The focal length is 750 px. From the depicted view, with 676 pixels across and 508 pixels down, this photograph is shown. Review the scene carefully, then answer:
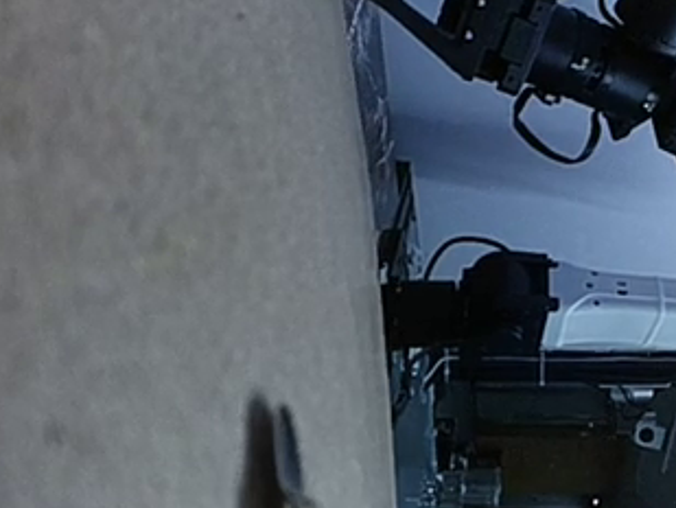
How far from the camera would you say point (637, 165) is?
2.534ft

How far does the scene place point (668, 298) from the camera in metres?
0.61

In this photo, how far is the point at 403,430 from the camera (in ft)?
2.69

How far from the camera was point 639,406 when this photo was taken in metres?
1.01

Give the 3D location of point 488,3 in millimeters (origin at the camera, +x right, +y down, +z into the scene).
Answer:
(87, -144, 411)

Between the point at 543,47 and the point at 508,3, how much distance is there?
43 mm

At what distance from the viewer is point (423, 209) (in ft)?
2.81

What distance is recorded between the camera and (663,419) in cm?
102.0

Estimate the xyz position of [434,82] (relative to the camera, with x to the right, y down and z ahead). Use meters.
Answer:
(0.101, -0.181, 0.773)

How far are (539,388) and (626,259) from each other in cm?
23.7

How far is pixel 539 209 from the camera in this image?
32.61 inches

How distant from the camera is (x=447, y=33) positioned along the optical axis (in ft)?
1.42

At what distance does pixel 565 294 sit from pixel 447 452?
19.59 inches

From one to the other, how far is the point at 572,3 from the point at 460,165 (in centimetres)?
21.7

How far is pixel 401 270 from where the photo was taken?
75.8 cm

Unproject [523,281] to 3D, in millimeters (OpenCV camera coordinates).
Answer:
(162, 24, 641)
